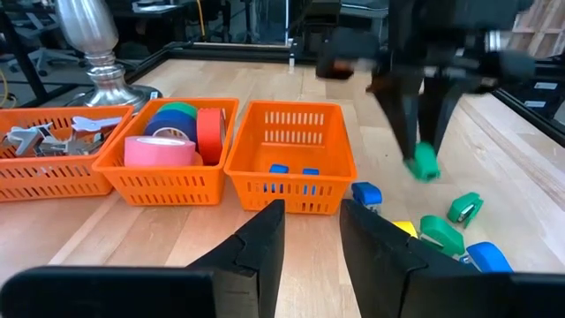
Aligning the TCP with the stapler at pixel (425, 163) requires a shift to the right.
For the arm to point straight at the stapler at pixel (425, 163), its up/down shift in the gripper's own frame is 3 cm down.
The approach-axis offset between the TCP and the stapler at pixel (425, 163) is 14 cm.
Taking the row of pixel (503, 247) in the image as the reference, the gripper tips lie above it.
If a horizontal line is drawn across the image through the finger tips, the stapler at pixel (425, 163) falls above it.
